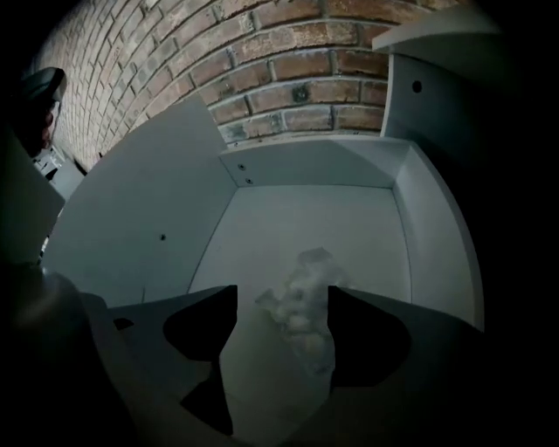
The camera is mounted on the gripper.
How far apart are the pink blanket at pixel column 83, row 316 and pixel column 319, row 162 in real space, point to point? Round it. This photo doesn't show any pink blanket.
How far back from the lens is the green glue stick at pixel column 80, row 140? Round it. I can't find the green glue stick in this picture.
